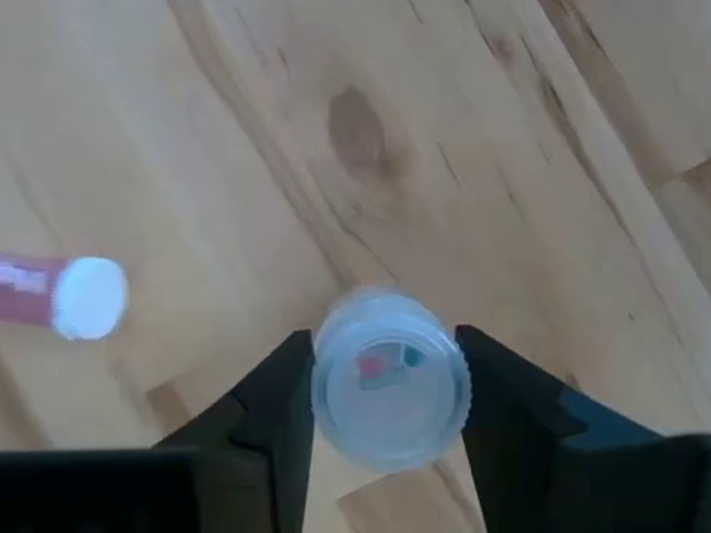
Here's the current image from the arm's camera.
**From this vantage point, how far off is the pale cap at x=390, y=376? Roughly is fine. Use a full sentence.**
Looking through the camera, the pale cap at x=390, y=376 is about 4in away.

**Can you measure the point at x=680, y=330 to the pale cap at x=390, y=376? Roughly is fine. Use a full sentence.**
The point at x=680, y=330 and the pale cap at x=390, y=376 sit about 4in from each other.

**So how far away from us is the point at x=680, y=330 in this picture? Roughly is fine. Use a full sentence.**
The image puts the point at x=680, y=330 at a depth of 6in.

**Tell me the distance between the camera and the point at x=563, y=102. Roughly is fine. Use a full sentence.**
The z-distance from the camera to the point at x=563, y=102 is 6in.

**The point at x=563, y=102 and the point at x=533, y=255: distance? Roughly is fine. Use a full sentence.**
The actual distance between the point at x=563, y=102 and the point at x=533, y=255 is close to 2in.

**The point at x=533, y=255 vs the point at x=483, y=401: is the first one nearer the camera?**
no

